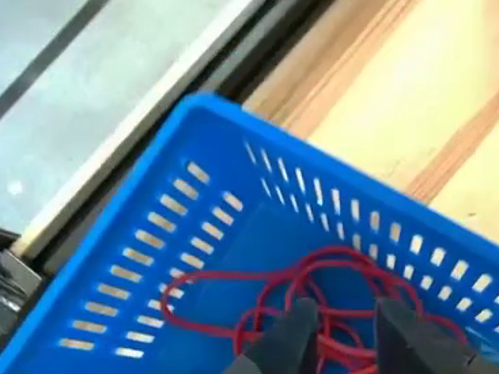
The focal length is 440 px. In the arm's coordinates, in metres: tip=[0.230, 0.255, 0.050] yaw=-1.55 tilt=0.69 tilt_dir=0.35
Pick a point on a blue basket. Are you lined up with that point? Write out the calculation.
Blue basket: at (235, 199)
Spot straight below the gripper: (377, 338)
Error right in the picture ≈ -0.051 m
Error up in the picture ≈ 0.053 m
Picture right, in the arm's axes = (cos(yaw), sin(yaw)) = (cos(-1.55), sin(-1.55)) = (0.021, -1.000)
Picture up, in the arm's axes = (-sin(yaw), cos(yaw)) = (1.000, 0.021)
Move = error right · picture right + error up · picture up = -0.051 · (0.021, -1.000) + 0.053 · (1.000, 0.021) = (0.052, 0.052) m
Goal = tip + move = (0.230, 0.255) + (0.052, 0.052) = (0.282, 0.307) m
Distance to move = √(0.052² + 0.052²) = 0.074 m
Lined up (within 0.02 m)? 0.074 ≥ 0.02, so no
